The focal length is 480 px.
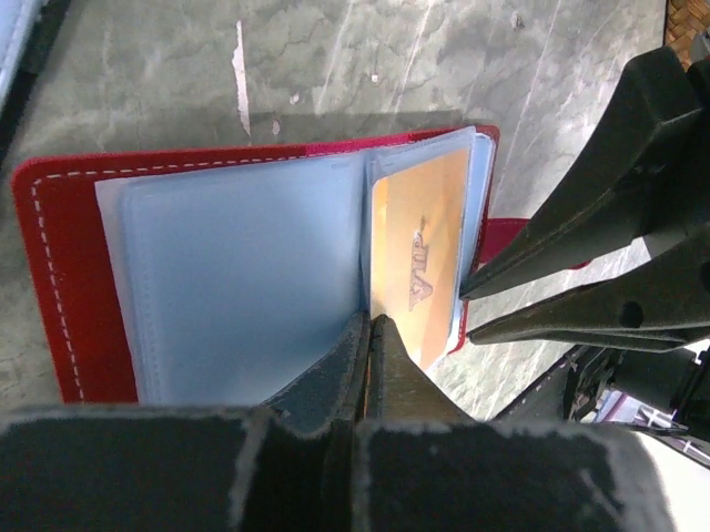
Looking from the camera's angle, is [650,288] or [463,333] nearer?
[650,288]

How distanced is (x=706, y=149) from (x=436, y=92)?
83 millimetres

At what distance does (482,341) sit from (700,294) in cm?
9.5

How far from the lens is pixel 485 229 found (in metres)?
0.202

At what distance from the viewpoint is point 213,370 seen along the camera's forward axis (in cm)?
12.3

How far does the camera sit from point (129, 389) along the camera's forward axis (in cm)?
11.6

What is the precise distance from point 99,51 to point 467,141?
0.369 ft

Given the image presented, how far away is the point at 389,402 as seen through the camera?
0.266 feet

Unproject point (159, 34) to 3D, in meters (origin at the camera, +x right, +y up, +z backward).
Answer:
(-0.040, 0.047, -0.101)

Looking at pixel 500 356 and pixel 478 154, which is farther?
pixel 500 356

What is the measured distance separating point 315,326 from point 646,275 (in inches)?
3.67

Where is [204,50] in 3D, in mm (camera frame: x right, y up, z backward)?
(-33, 47, -108)

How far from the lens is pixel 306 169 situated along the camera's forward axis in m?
0.126

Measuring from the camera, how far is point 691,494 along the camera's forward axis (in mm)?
828

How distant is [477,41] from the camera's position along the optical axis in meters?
0.167

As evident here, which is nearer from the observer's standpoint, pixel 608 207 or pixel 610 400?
pixel 608 207

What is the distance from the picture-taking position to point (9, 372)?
0.342ft
